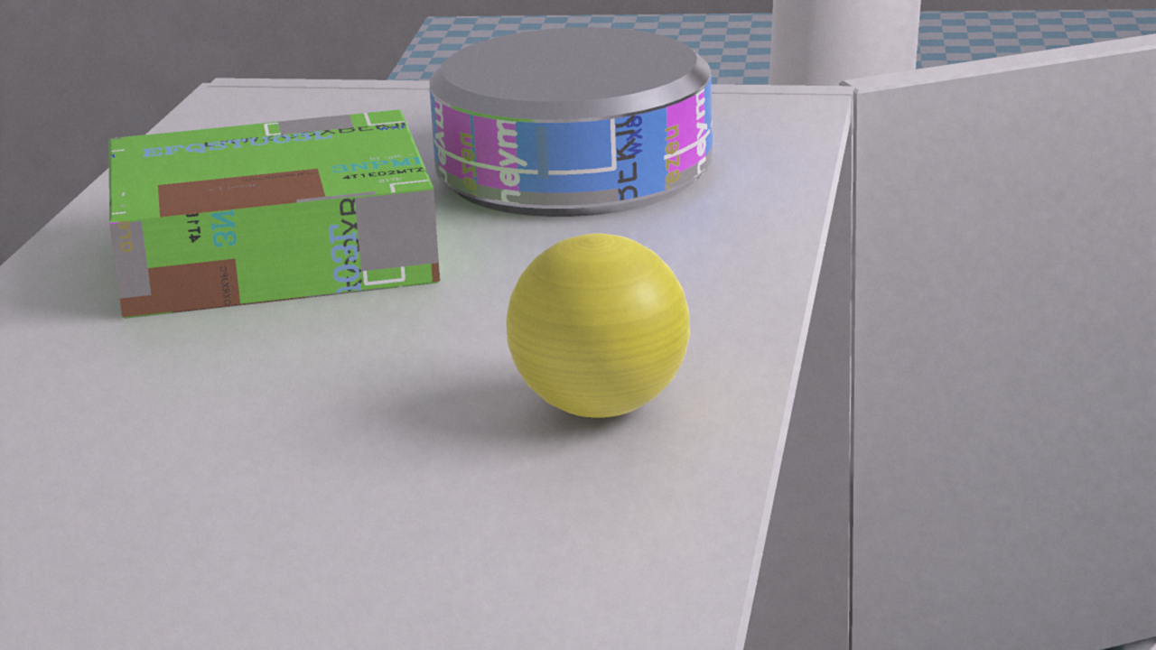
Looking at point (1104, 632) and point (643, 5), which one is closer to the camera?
point (1104, 632)

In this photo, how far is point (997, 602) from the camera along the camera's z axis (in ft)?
2.748

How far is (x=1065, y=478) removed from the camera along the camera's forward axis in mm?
826

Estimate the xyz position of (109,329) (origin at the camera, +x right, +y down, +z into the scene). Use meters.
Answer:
(-0.123, 0.001, 0.574)

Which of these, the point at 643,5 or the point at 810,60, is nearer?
the point at 810,60

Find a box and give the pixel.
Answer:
(269, 213)

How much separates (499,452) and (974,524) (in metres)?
0.365

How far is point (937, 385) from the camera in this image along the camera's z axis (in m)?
0.791

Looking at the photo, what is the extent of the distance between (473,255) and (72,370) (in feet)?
0.393

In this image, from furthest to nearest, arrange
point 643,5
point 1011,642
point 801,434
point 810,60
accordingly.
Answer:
point 643,5
point 810,60
point 1011,642
point 801,434

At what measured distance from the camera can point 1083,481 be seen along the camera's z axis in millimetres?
830

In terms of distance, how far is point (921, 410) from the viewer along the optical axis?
0.792 metres

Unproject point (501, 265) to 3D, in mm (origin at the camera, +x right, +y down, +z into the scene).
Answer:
(-21, -16, 604)

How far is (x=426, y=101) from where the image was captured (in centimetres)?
74.5

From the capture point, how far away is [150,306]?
1.902 feet

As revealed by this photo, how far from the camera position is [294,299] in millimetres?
588

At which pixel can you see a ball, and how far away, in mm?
(598, 325), 488 mm

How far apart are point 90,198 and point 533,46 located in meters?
0.143

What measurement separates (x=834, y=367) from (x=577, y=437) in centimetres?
28.3
